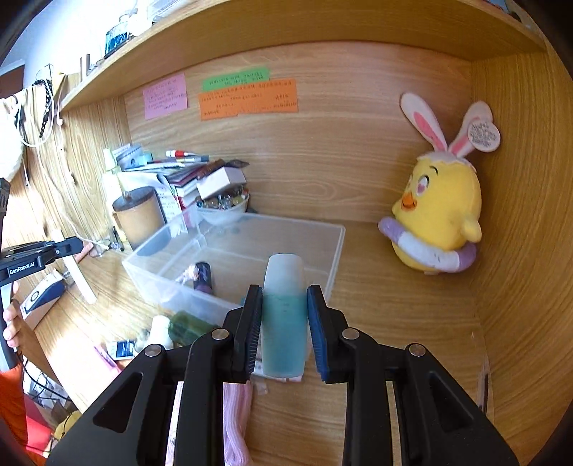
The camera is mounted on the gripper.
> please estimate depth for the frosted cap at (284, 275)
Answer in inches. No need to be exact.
5 in
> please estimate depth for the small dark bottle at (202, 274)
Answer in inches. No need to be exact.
11 in
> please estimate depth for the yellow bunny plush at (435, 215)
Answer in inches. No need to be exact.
9 in
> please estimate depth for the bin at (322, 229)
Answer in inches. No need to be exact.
11 in
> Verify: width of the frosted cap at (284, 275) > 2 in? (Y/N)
N
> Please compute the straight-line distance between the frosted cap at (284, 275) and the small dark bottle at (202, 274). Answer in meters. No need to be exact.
0.20 m
